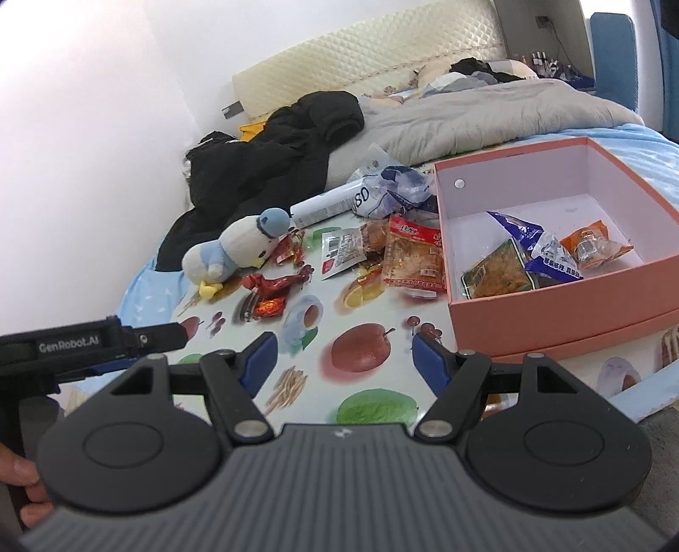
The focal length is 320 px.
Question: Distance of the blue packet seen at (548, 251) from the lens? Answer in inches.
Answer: 12.7 inches

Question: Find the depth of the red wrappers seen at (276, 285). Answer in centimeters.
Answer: 57.3 centimeters

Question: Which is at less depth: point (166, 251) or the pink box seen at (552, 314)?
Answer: the pink box seen at (552, 314)

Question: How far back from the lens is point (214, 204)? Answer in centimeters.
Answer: 84.3 centimeters

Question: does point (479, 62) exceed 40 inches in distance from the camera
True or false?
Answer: true

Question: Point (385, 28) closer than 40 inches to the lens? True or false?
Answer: false

